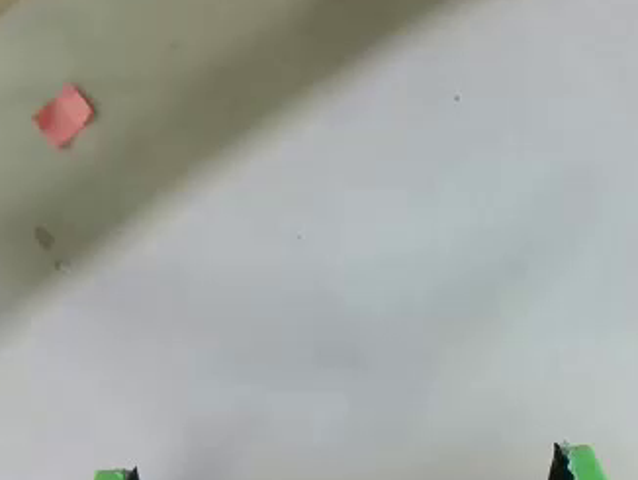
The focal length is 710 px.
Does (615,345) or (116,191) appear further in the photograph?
(116,191)

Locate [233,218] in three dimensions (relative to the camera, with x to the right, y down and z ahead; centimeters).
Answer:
(-2.9, -0.8, 24.4)

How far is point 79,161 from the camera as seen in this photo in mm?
256

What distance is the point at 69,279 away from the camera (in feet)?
0.821

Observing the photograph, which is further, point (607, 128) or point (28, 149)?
point (28, 149)

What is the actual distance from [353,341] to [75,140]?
12.9 centimetres

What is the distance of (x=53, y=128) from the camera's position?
0.260 meters

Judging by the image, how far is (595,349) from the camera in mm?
221

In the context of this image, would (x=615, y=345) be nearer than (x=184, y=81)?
Yes

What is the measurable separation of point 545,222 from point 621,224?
2.7 centimetres

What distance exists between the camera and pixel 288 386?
234 mm

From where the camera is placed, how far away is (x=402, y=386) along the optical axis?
228 millimetres

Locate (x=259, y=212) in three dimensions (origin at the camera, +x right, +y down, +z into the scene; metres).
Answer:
(-0.020, -0.010, 0.243)

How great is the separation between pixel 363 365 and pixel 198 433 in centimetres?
6.2

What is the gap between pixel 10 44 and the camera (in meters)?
0.269

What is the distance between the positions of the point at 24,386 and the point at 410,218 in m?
0.154

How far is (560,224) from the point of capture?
0.228m
